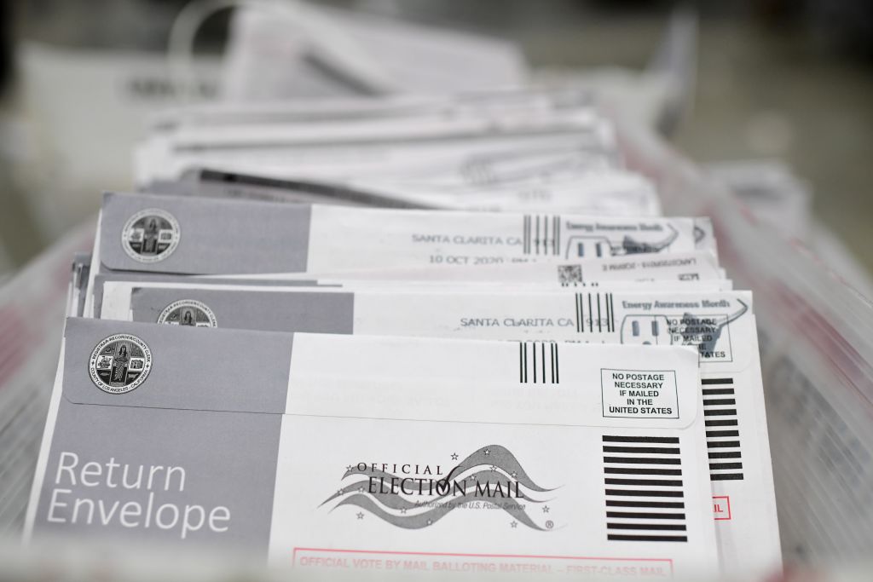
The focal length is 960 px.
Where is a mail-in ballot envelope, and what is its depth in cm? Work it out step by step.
Pixel: (448, 278)
Edges: (85, 291), (723, 273)
Apparent size = √((723 − 85)² + (291 − 273)²) = 638 px
Physical size ≈ 25.2 cm
Distance from the camera = focal length × physical size / apparent size = 960 × 25.2 / 638 = 37.9 cm
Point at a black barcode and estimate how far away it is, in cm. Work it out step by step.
Pixel: (644, 488)
Edges: (634, 436), (652, 541)
Apparent size = √((652 − 634)² + (541 − 436)²) = 107 px
Physical size ≈ 3.8 cm
Distance from the camera = focal length × physical size / apparent size = 960 × 3.8 / 107 = 34.1 cm
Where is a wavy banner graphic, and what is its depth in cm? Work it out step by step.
Pixel: (445, 490)
Edges: (321, 503), (550, 488)
Apparent size = √((550 − 321)² + (503 − 488)²) = 229 px
Physical size ≈ 8.1 cm
Distance from the camera = focal length × physical size / apparent size = 960 × 8.1 / 229 = 34.0 cm
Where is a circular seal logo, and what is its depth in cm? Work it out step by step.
Pixel: (119, 363)
Edges: (92, 380), (147, 347)
Apparent size = √((147 − 92)² + (380 − 347)²) = 64 px
Physical size ≈ 2.4 cm
Distance from the camera = focal length × physical size / apparent size = 960 × 2.4 / 64 = 36.0 cm
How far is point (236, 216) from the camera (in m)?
0.38
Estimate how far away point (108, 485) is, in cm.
33.8
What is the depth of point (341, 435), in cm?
34.5
